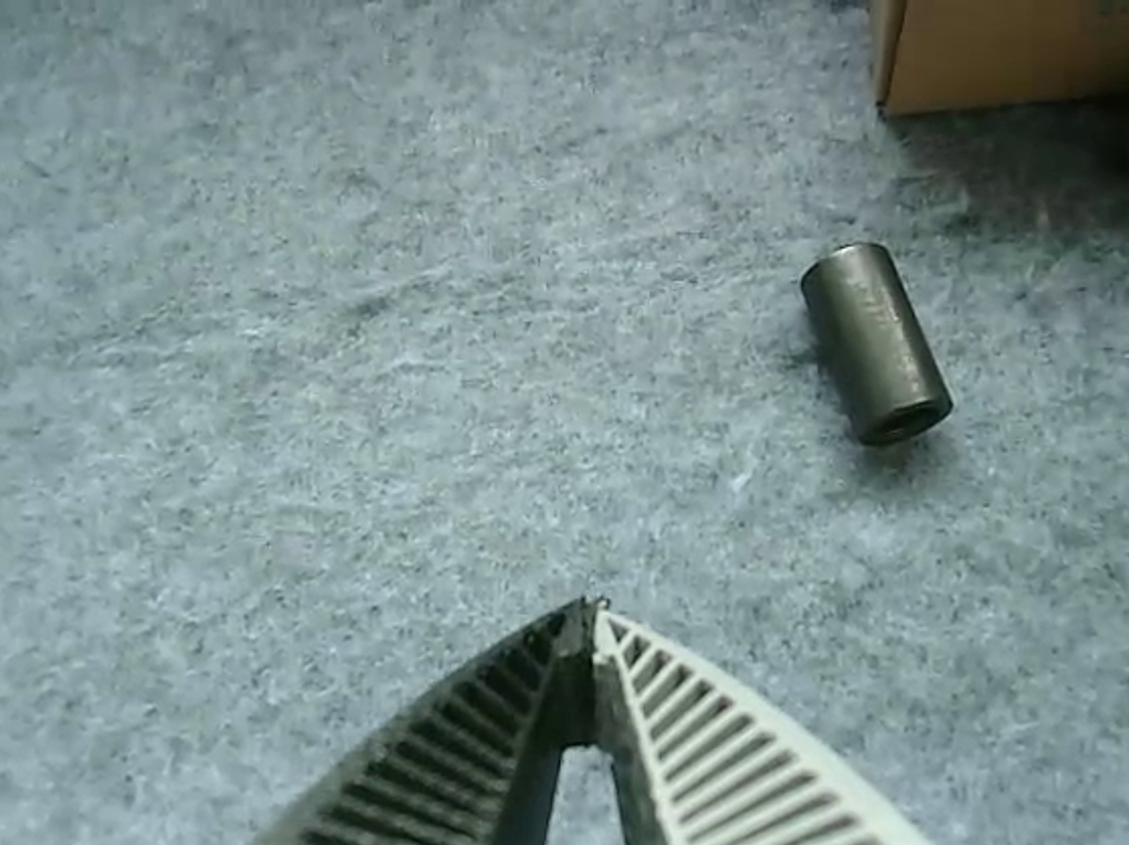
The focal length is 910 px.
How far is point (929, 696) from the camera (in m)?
0.16
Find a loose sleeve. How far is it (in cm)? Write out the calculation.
Location: (877, 340)
Edges: (831, 251), (911, 437)
Size in the image = sqrt((911 - 831)**2 + (437 - 251)**2) = 202 px
Actual size ~ 3.7 cm
Distance from the camera = focal length * actual size / size in the image = 910 * 3.7 / 202 = 16.7 cm
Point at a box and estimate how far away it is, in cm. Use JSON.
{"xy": [1049, 53], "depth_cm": 17.3}
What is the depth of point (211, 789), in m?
0.17
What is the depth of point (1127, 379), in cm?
16.9
